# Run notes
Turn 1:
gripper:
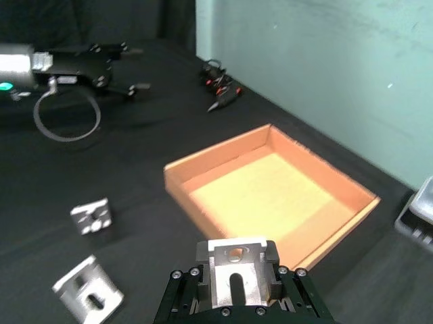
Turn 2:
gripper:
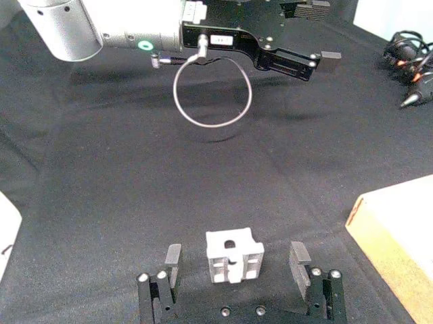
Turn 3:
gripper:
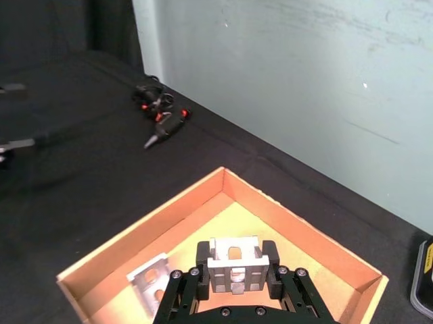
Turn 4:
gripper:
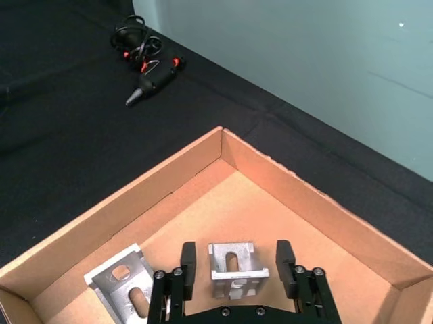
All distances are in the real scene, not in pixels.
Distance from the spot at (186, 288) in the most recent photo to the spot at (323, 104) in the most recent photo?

59.2 centimeters

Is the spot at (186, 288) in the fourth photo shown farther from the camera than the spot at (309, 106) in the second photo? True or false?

false

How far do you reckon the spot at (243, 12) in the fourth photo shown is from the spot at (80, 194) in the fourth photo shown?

60.0 centimeters

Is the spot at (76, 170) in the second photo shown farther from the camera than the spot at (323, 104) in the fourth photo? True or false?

false

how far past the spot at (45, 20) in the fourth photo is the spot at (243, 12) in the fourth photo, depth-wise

16.5 centimeters

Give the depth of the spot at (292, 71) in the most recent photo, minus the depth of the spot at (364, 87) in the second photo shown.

24.9 centimeters

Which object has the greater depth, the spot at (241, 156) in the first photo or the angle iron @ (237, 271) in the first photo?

the spot at (241, 156) in the first photo

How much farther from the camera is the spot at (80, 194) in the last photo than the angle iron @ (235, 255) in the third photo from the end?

8.1 centimeters

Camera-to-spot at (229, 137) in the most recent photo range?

25.0 centimeters

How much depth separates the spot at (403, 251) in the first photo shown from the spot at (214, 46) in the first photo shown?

79.7 centimeters

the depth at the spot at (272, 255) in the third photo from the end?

20.3 centimeters

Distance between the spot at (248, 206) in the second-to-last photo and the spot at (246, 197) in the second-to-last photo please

1.3 centimeters

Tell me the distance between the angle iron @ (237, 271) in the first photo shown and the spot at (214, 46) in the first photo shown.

112.5 centimeters

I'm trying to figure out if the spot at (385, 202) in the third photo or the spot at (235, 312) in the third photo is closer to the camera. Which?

the spot at (235, 312) in the third photo

